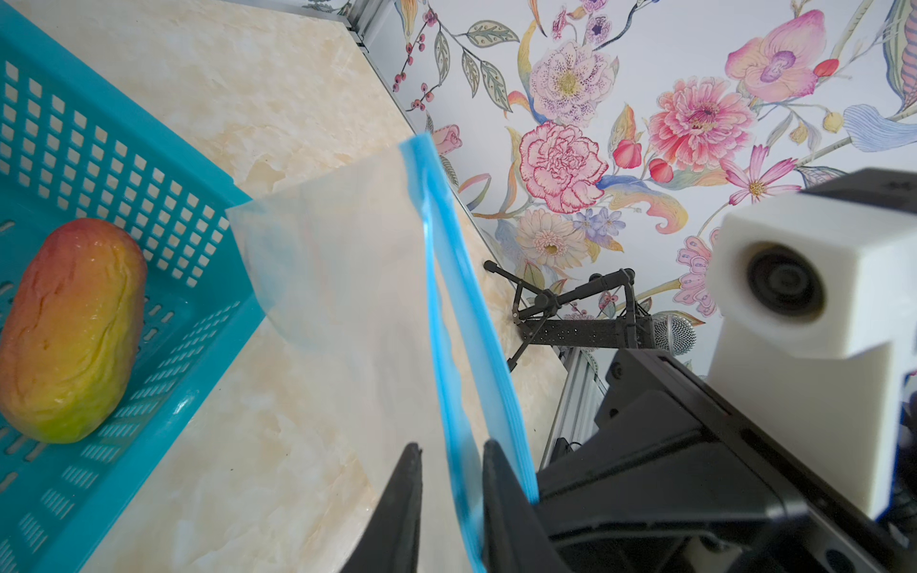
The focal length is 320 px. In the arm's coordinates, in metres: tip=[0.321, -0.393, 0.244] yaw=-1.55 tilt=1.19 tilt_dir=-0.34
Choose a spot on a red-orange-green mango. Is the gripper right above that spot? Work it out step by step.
Red-orange-green mango: at (74, 323)
Where the gripper would land: (247, 489)
Error right in the image ≈ -0.120 m
Error up in the image ≈ 0.066 m
Image right, in the arm's axes = (cos(yaw), sin(yaw)) = (cos(-1.55), sin(-1.55)) = (0.021, -1.000)
Image up, in the arm's axes = (-sin(yaw), cos(yaw)) = (1.000, 0.021)
Move = error right * image right + error up * image up = -0.120 * (0.021, -1.000) + 0.066 * (1.000, 0.021) = (0.063, 0.121) m
Goal = tip + move = (0.321, -0.393) + (0.063, 0.121) = (0.384, -0.272) m
Length of the move = sqrt(0.063^2 + 0.121^2) = 0.136 m
Lined up (within 0.02 m)? 0.136 >= 0.02, so no
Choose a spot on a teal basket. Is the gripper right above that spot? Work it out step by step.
Teal basket: at (90, 160)
Where the gripper would land: (247, 489)
Error right in the image ≈ -0.153 m
Error up in the image ≈ 0.153 m
Image right, in the arm's axes = (cos(yaw), sin(yaw)) = (cos(-1.55), sin(-1.55)) = (0.021, -1.000)
Image up, in the arm's axes = (-sin(yaw), cos(yaw)) = (1.000, 0.021)
Move = error right * image right + error up * image up = -0.153 * (0.021, -1.000) + 0.153 * (1.000, 0.021) = (0.150, 0.156) m
Goal = tip + move = (0.321, -0.393) + (0.150, 0.156) = (0.471, -0.237) m
Length of the move = sqrt(0.150^2 + 0.156^2) = 0.216 m
Lined up (within 0.02 m)? 0.216 >= 0.02, so no
